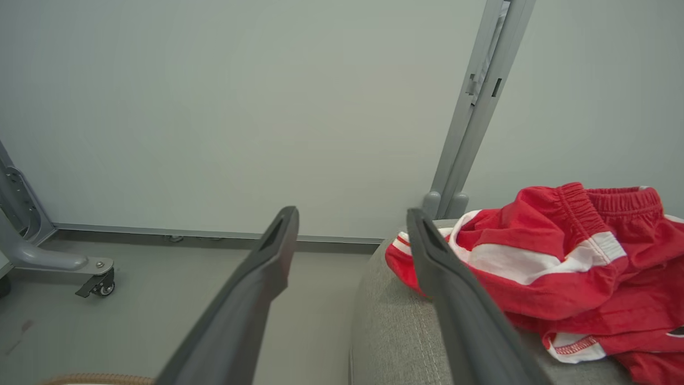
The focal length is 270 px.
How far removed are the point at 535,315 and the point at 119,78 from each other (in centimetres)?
70.2

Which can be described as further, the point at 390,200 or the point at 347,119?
the point at 390,200

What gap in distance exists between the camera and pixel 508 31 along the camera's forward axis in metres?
0.48

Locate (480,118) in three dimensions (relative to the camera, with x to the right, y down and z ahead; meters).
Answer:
(0.292, -0.155, 0.567)

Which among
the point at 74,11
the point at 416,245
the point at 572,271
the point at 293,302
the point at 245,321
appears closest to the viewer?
the point at 245,321

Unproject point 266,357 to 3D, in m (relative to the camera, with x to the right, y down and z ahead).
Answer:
(-0.148, 0.324, 0.529)

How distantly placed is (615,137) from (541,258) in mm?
646

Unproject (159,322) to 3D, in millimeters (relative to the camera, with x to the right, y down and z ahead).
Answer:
(-390, 278, 569)

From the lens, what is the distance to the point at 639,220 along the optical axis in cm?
19.7

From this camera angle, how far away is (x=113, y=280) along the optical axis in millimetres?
607

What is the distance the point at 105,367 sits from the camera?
487 mm

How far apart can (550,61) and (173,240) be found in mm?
994

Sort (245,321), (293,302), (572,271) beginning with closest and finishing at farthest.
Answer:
(245,321) < (572,271) < (293,302)

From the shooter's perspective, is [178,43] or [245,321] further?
[178,43]

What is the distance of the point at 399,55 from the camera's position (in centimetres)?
49.8

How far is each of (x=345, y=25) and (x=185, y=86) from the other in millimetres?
319

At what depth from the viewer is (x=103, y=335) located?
53.4cm

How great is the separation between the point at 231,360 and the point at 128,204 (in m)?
0.77

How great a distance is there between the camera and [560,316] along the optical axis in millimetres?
176

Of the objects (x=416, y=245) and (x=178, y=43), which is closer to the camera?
(x=416, y=245)

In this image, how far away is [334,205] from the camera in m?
0.67

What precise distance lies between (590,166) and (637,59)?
0.24 m

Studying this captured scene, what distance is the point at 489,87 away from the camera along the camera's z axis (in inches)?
21.05
